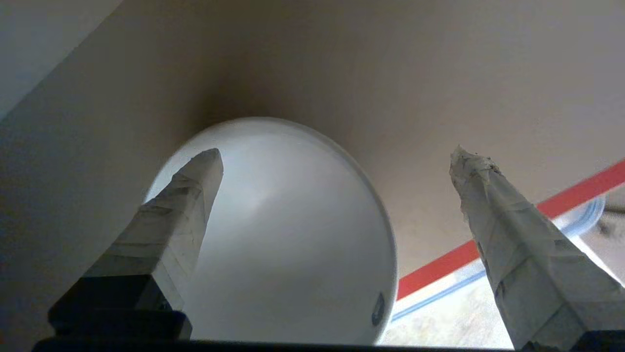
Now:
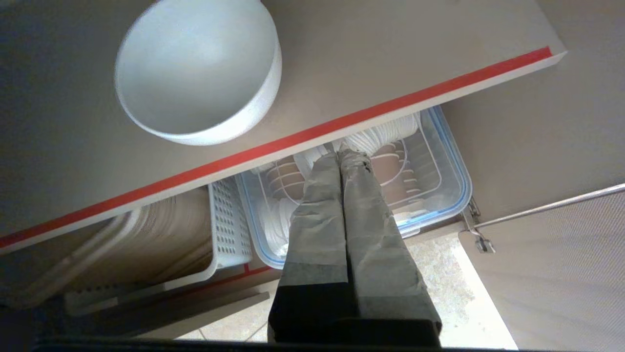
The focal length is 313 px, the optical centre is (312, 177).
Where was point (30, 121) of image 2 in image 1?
[57, 300]
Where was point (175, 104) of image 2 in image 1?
[236, 292]
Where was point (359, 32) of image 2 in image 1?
[468, 82]
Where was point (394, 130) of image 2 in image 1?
hidden
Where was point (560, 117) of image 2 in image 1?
out of view
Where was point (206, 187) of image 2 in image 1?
hidden
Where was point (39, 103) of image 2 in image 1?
[58, 275]
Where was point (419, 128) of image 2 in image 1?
hidden
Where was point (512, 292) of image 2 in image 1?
out of view
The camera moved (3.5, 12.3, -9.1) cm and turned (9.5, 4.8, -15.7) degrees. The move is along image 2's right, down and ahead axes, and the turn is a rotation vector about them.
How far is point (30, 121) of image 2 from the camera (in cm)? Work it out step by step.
Match in image 1: (57, 300)
Lens distortion: small
Corrected for the turn = (57, 300) rotated by (-9.5, -4.8, 15.7) degrees = (-46, 285)
Shift in y = 285 - 121 = 164 px
Pixels from centre = 285 - 177 = 108 px
Depth = (focal length * move down - pixels from centre * move ahead) / shift = (313 * 12.3 - 108 * (-9.1)) / 164 = (3849.9 - (-982.8)) / 164 = 4832.7 / 164 = 29.5 cm
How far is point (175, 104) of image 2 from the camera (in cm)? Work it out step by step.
Match in image 1: (236, 292)
Lens distortion: small
Corrected for the turn = (236, 292) rotated by (-9.5, -4.8, 15.7) degrees = (162, 327)
Shift in y = 327 - 104 = 223 px
Pixels from centre = 327 - 177 = 150 px
Depth = (focal length * move down - pixels from centre * move ahead) / shift = (313 * 12.3 - 150 * (-9.1)) / 223 = (3849.9 - (-1365)) / 223 = 5214.9 / 223 = 23.4 cm
